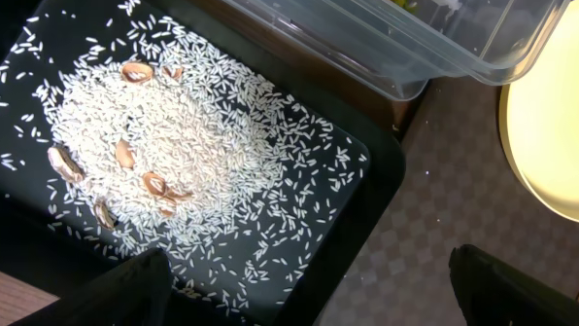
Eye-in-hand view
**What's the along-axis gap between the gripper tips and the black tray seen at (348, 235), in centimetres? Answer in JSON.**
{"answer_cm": 11.3}

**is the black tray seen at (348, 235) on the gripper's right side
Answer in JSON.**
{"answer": true}

